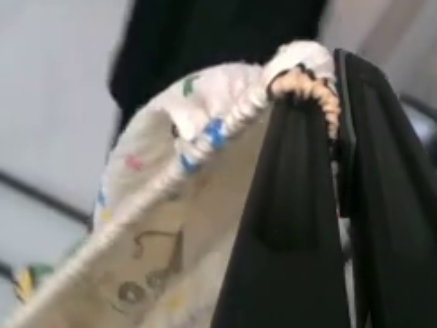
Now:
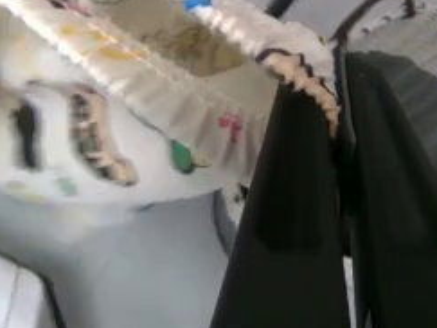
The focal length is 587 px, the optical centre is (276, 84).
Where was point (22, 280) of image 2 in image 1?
out of view
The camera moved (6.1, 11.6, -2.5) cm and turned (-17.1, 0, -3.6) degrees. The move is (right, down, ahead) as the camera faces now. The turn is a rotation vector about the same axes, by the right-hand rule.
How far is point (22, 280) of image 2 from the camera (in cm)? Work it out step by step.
In image 1: out of view, so can't triangulate
Depth by eye ≈ 67.4 cm
